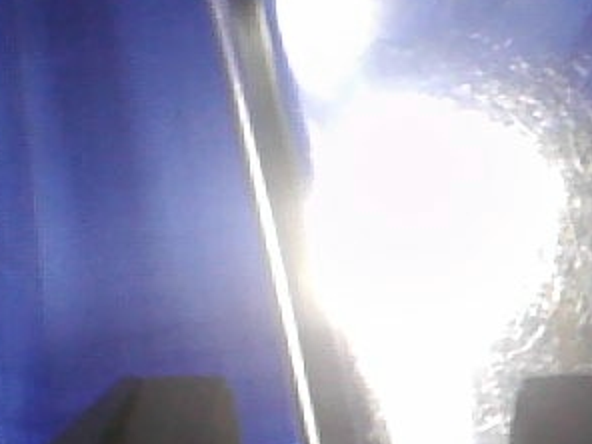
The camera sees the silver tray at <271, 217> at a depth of 18 cm.
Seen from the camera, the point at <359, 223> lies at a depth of 21 cm.
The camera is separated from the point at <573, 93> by 22 cm.
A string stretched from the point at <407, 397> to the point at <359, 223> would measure 4 cm.
